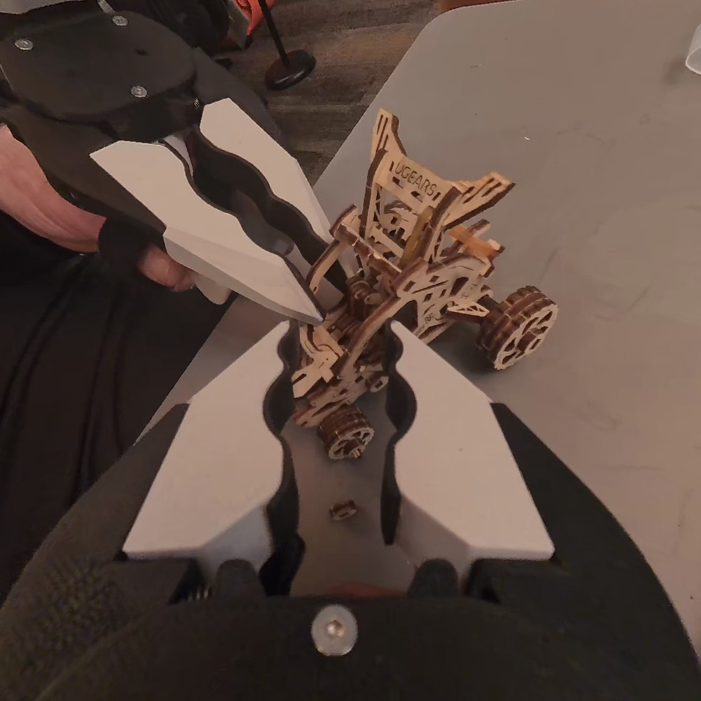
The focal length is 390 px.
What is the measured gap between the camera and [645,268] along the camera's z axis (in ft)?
0.55

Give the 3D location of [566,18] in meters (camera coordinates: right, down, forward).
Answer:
(0.138, -0.211, 0.259)

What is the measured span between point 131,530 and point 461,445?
0.06 m

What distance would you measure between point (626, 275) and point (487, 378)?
0.237 ft

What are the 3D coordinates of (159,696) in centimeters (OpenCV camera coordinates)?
(-2.1, 3.9, 4.2)

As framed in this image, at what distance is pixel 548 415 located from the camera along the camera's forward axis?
0.497ft

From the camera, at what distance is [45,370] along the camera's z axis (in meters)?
0.26

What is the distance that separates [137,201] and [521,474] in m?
0.15

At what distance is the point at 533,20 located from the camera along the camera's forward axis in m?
0.27

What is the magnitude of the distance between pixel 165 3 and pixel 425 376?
57.04 inches

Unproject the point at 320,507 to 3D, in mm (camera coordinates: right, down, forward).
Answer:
(-12, 67, 162)

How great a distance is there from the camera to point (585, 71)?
0.757 feet

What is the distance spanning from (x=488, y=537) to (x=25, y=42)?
0.22m

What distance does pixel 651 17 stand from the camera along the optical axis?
0.766 ft

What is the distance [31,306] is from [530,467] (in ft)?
1.15

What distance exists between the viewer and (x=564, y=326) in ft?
0.54

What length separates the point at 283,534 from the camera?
0.07 meters

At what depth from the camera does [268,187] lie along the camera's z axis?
0.16 meters
